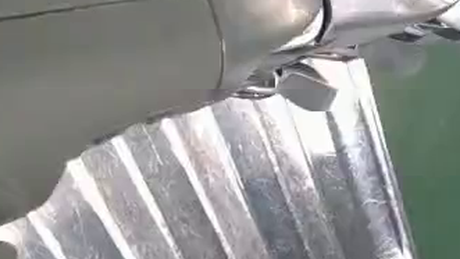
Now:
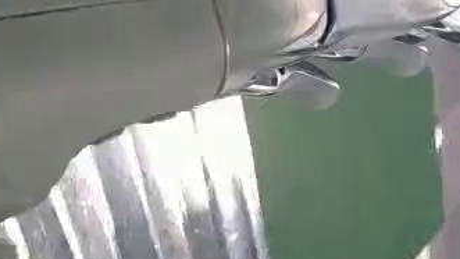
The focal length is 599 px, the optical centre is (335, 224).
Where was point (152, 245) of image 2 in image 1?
[271, 168]
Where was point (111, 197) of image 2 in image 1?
[223, 118]
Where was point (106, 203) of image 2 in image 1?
[219, 129]
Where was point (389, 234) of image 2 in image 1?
out of view
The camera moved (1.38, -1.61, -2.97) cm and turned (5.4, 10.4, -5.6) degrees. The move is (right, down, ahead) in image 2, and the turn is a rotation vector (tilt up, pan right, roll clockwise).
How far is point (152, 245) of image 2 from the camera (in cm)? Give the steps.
Same point in image 1: (271, 168)
Lens distortion: small
Corrected for the turn = (271, 168) rotated by (-5.4, -10.4, 5.6) degrees = (162, 212)
Parallax in y = 212 - 245 = -33 px
Pixels from centre = 212 - 224 = -12 px
Depth = (focal length × move down - pixels from centre × move ahead) / parallax = (599 × (-1.61) - (-12) × (-2.97)) / (-33) = (-964.39 - 35.64) / (-33) = -1000.03 / (-33) = 30.3 cm
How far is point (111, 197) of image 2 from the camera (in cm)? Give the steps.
Same point in image 1: (223, 118)
Lens distortion: small
Corrected for the turn = (223, 118) rotated by (-5.4, -10.4, 5.6) degrees = (116, 155)
Parallax in y = 155 - 197 = -42 px
Pixels from centre = 155 - 224 = -69 px
Depth = (focal length × move down - pixels from centre × move ahead) / parallax = (599 × (-1.61) - (-69) × (-2.97)) / (-42) = (-964.39 - 204.93) / (-42) = -1169.32 / (-42) = 27.8 cm
